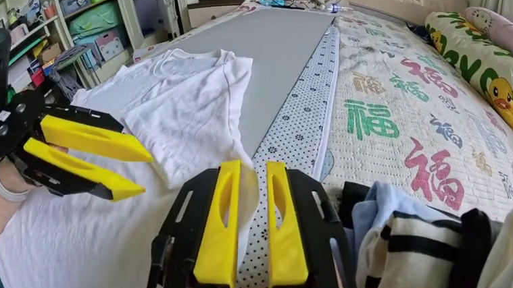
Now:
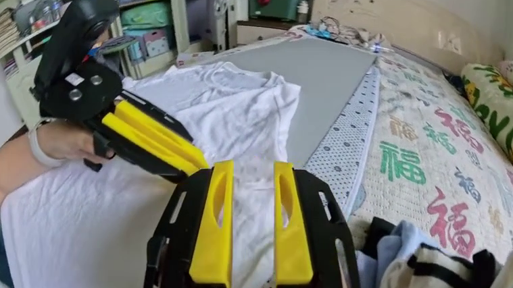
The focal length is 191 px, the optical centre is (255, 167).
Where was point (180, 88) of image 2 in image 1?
[131, 86]
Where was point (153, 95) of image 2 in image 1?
[104, 101]
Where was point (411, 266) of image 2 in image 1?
[385, 239]
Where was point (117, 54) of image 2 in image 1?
[71, 66]
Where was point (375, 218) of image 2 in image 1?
[347, 183]
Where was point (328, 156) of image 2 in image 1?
[287, 126]
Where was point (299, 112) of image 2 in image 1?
[252, 85]
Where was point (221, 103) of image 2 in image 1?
[171, 93]
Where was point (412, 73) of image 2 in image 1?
[374, 27]
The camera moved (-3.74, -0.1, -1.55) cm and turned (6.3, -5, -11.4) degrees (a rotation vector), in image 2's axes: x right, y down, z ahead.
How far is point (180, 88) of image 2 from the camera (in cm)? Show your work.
Match in image 1: (131, 86)
Lens distortion: too large to triangulate
Depth ≈ 46.5 cm
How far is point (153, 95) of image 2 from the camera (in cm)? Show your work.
Match in image 1: (104, 101)
Lens distortion: too large to triangulate
Depth ≈ 44.1 cm
